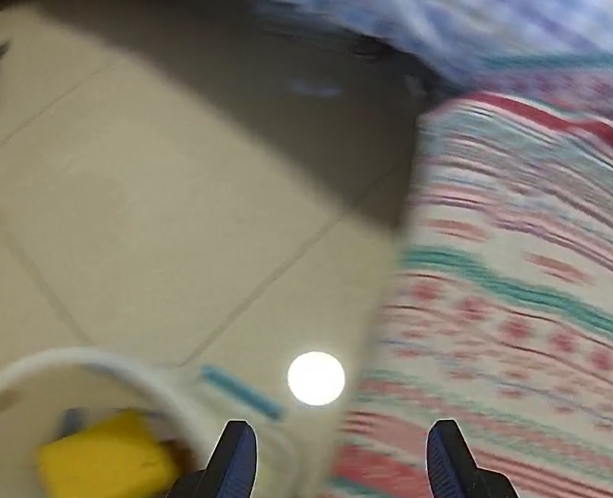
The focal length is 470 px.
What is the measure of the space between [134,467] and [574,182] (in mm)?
365

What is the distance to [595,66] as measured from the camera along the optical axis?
12.95 inches

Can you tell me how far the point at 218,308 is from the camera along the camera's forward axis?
60.1 cm

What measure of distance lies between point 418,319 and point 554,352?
81 millimetres

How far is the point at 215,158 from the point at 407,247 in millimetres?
510

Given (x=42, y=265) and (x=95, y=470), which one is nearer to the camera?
(x=95, y=470)

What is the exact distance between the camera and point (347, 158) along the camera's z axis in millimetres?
741

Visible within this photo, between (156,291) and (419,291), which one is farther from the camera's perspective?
(156,291)

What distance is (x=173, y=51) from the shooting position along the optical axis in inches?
34.71

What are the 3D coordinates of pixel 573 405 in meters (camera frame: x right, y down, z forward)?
(0.145, 0.081, 0.212)

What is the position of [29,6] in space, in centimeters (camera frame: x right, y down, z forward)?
(-80.5, -72.8, 104.1)

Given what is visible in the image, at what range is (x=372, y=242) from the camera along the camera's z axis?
26.13 inches

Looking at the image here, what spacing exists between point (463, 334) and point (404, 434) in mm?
65

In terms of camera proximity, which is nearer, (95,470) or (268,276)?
(95,470)

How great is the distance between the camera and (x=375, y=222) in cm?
68.1

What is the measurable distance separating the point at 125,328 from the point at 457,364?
1.562ft

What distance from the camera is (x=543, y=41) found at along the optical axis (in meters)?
0.367

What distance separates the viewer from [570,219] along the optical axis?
276 millimetres

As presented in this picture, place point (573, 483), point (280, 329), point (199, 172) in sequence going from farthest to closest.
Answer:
point (199, 172) → point (280, 329) → point (573, 483)

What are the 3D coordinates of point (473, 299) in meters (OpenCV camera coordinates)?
(0.094, 0.027, 0.251)

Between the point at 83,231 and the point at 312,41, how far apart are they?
1.878ft

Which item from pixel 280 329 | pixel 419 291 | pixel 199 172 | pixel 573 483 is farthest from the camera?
pixel 199 172

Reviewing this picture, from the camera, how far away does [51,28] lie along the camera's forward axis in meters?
0.958
